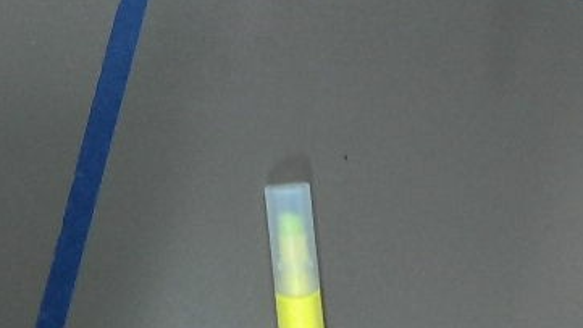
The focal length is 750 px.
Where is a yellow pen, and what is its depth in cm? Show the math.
Pixel: (289, 212)
Edges: (279, 324), (322, 319)
Apparent size = sqrt((322 - 279)**2 + (324 - 319)**2) = 43 px
Real size ~ 1.5 cm
Depth = focal length * real size / apparent size = 750 * 1.5 / 43 = 26.2 cm
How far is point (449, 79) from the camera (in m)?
0.261
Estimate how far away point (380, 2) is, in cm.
26.2
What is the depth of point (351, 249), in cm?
26.2
